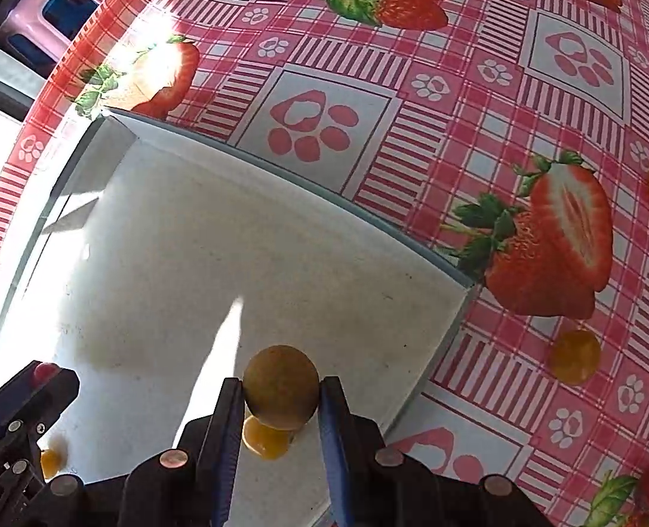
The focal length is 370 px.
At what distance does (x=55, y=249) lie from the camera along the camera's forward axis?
0.589 feet

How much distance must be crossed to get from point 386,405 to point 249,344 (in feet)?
0.216

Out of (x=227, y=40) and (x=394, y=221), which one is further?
(x=227, y=40)

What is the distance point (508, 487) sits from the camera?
64mm

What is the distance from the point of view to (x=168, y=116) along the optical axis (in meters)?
0.203

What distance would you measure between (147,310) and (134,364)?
0.030 m

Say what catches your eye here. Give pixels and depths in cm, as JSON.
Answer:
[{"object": "brownish round fruit", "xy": [280, 386], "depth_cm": 10.8}]

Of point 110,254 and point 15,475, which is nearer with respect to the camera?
point 15,475

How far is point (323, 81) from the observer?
0.186 m

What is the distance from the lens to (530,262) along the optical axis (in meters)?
0.145

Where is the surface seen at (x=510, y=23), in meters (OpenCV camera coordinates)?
(0.120, -0.151, 0.172)

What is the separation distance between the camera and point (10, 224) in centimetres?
17.7

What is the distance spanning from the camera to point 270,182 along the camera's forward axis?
157 mm

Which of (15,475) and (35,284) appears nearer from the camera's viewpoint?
(15,475)

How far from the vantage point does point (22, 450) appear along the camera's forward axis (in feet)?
0.311

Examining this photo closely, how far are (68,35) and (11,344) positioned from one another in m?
1.342

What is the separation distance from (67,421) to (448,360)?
217mm

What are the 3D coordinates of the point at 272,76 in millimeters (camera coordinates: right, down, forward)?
(-27, -110, 193)
